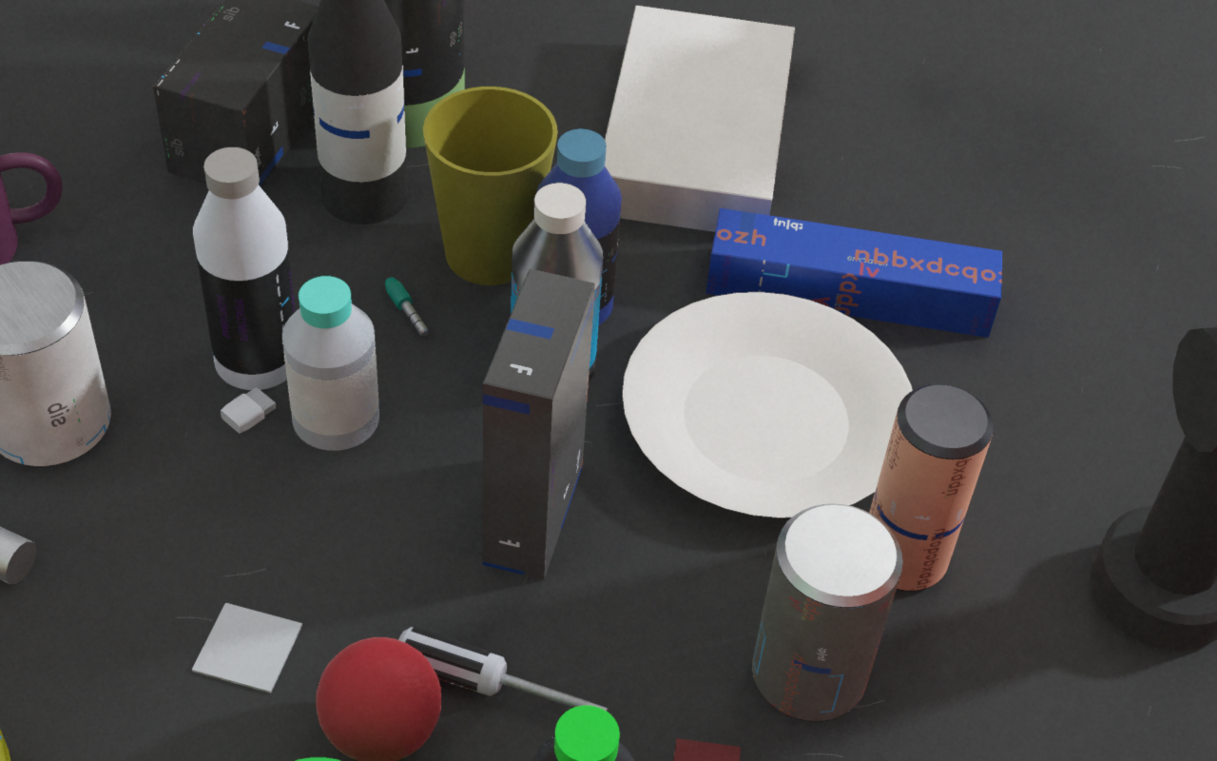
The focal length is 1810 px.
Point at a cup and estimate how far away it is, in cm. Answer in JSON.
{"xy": [487, 199], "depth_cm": 114.7}
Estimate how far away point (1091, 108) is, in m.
1.38
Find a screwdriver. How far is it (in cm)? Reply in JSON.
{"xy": [476, 668], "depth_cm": 99.6}
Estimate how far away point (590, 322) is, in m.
1.02
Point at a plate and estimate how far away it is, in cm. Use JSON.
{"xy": [764, 402], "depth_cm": 116.0}
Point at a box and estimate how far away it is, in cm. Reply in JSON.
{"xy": [535, 421], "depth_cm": 95.8}
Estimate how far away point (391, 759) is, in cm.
95.4
